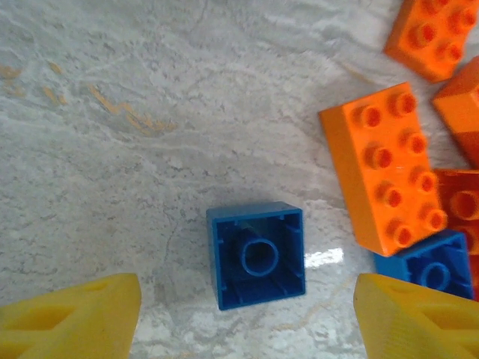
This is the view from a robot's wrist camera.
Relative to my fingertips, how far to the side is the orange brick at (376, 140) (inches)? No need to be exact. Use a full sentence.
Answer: The side-to-side move that centers the gripper on the orange brick at (376, 140) is 2 inches right.
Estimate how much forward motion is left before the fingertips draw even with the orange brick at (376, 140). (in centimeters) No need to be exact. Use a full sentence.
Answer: Moving straight along its axis, the tool tip reaches the level of the orange brick at (376, 140) after 4 centimeters.
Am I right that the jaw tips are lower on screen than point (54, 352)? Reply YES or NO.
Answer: NO.
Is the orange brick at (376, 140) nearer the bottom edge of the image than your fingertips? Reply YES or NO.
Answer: NO.
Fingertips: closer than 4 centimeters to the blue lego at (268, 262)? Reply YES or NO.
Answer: YES
